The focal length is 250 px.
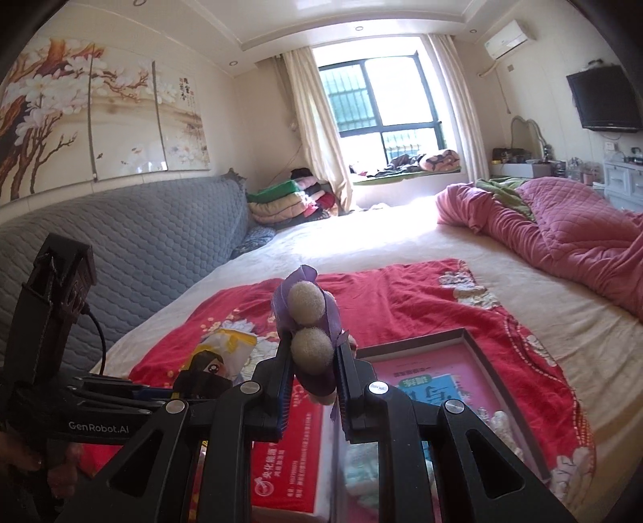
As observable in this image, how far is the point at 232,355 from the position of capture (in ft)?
0.574

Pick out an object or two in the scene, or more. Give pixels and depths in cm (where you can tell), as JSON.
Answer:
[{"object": "grey headboard", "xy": [133, 241], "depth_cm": 83.8}, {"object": "pink quilt", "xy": [563, 225]}, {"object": "red box lid", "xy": [287, 455], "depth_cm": 18.7}, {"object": "purple dress", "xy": [308, 318], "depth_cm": 10.6}, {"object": "pack", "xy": [234, 346], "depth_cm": 17.9}, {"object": "open box tray", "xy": [457, 359], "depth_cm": 33.8}]

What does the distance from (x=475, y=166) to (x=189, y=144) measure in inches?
116.89

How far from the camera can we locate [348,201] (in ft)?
8.671

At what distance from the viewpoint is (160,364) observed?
489mm

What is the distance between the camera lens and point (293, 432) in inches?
8.43

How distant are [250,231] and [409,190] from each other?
6.493 ft

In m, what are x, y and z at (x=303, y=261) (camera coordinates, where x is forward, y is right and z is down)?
(1.040, -0.057, -0.059)

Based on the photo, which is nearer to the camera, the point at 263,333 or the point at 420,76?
the point at 263,333

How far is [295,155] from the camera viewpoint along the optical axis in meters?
2.720

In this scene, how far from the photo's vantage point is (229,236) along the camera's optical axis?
1565 mm

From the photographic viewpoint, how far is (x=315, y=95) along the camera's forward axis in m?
2.314

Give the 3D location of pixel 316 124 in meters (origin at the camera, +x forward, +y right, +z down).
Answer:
(2.431, -0.004, -1.707)

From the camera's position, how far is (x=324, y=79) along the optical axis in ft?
9.459

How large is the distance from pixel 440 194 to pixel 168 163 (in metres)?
1.674

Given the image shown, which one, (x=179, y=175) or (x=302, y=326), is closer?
(x=302, y=326)

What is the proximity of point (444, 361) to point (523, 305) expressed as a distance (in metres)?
0.255

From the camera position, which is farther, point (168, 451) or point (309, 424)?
point (309, 424)
